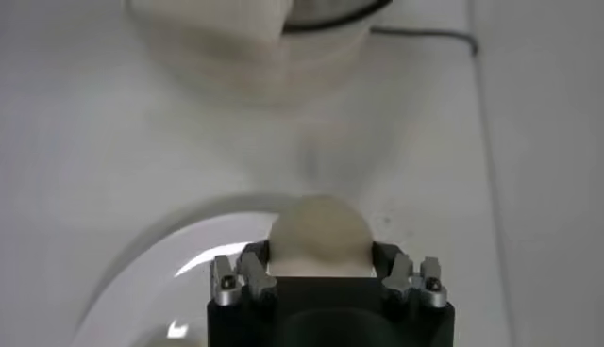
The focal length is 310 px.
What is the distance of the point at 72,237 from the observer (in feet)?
0.968

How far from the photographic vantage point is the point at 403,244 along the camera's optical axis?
1.188 feet

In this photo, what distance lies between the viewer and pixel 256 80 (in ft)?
1.212

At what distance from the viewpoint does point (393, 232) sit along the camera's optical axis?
36.3 cm

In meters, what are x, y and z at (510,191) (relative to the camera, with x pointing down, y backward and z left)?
(0.021, -0.381, -0.254)

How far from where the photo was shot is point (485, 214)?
390 mm

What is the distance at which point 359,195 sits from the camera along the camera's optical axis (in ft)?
1.196

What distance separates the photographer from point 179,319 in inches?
11.56

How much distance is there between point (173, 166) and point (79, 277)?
13.4 centimetres

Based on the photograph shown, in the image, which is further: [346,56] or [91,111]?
[346,56]

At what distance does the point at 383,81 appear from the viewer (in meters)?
0.405

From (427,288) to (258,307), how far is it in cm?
8.2

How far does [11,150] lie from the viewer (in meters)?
0.301

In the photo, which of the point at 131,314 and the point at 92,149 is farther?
the point at 92,149

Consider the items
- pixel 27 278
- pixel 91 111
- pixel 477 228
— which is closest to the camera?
pixel 27 278

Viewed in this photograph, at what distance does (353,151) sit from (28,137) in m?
0.342

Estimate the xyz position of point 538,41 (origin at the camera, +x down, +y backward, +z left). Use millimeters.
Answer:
(-154, -353, -268)

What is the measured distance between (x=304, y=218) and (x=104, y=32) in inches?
12.62

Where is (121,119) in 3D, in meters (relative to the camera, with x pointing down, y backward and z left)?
(-0.060, -0.329, 0.198)

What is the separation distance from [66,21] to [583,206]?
573 mm

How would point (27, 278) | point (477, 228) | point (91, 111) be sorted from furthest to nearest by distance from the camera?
point (477, 228) > point (91, 111) > point (27, 278)

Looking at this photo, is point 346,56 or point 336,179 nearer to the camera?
point 336,179

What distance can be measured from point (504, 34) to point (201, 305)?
0.490 m
